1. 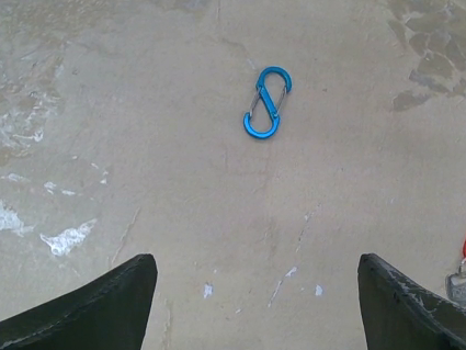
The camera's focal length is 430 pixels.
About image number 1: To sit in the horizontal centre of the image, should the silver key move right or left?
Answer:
Left.
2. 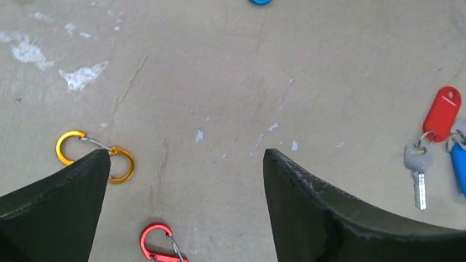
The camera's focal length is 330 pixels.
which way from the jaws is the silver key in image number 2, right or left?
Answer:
Right.
